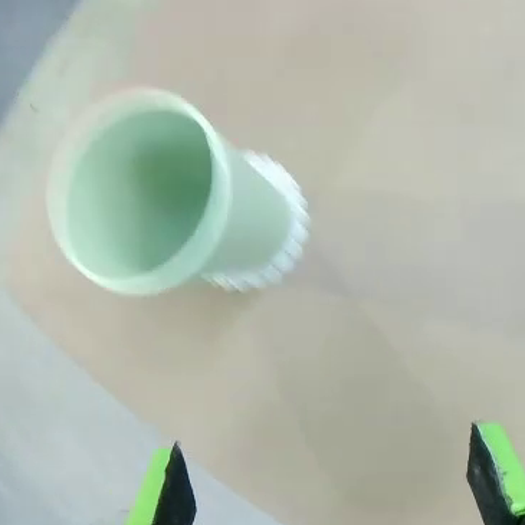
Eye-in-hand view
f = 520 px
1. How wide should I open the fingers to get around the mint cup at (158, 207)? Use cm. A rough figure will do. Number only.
7
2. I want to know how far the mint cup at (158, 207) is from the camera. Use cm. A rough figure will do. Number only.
28
